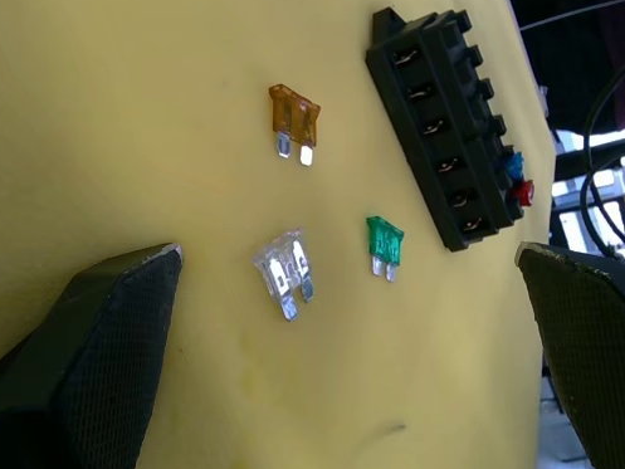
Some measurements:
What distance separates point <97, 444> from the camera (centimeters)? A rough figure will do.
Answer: around 6 cm
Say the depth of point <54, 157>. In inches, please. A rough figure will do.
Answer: around 3 in
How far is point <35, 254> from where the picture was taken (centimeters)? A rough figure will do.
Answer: around 8 cm
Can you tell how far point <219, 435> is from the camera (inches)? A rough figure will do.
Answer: around 4 in
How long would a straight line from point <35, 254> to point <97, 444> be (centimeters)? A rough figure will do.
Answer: around 3 cm
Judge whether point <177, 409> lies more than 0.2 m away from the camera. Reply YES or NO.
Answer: NO
